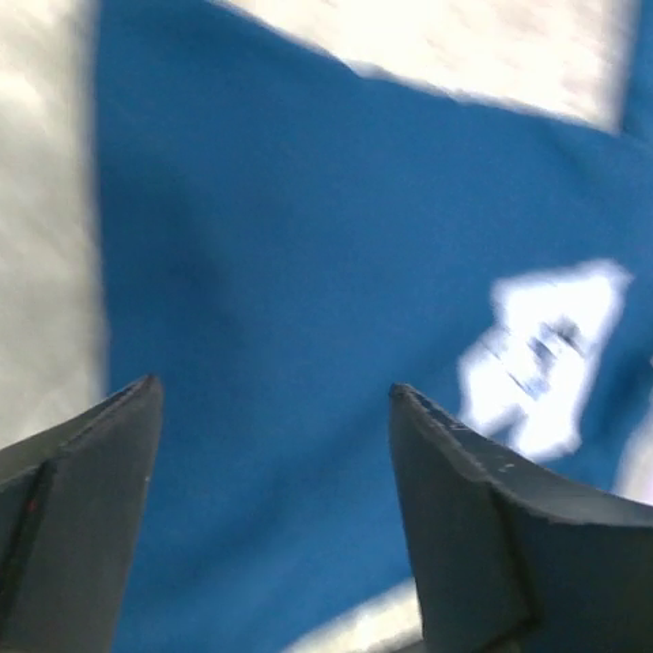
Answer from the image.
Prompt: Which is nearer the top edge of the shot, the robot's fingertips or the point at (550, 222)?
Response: the point at (550, 222)

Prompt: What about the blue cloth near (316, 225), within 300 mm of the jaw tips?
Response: yes

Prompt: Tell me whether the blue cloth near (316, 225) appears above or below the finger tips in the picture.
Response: above

